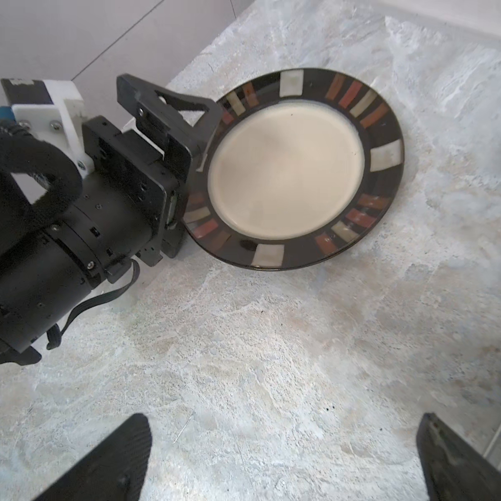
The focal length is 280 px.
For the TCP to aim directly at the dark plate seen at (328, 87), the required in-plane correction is six centimetres right and eleven centimetres up.
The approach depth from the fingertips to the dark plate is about twenty-eight centimetres.
